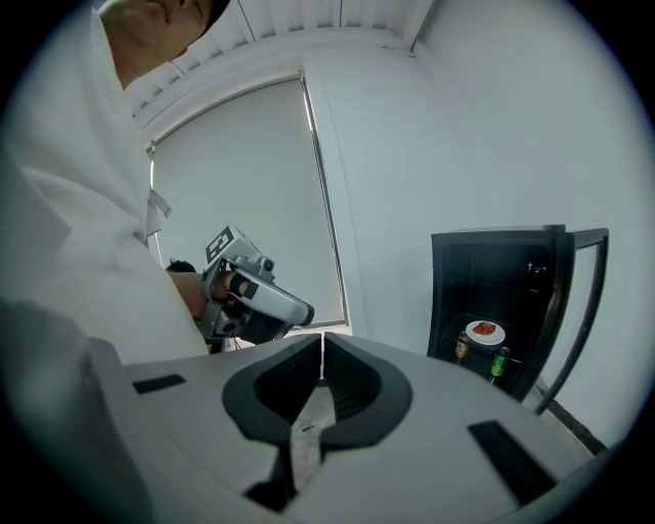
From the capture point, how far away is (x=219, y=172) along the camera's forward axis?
0.854 metres

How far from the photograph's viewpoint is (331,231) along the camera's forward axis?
34.13 inches

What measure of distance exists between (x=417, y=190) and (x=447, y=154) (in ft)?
1.129

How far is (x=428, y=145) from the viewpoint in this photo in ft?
2.246

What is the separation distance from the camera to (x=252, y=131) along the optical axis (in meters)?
0.807

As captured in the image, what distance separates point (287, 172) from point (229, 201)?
0.427 m

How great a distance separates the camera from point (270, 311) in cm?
15.9

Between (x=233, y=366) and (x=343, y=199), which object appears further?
(x=343, y=199)

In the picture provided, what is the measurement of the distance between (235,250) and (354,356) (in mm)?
190

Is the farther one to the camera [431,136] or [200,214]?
[200,214]

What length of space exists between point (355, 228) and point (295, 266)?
1.373 feet

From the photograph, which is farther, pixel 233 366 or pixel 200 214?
pixel 200 214

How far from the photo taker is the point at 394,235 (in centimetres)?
79.2

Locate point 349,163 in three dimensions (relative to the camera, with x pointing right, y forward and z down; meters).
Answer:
(0.112, 0.752, -0.520)

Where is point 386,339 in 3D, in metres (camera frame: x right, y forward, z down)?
(0.371, 0.899, 0.515)

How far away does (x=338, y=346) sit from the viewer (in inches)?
3.43

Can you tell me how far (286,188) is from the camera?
0.848 m
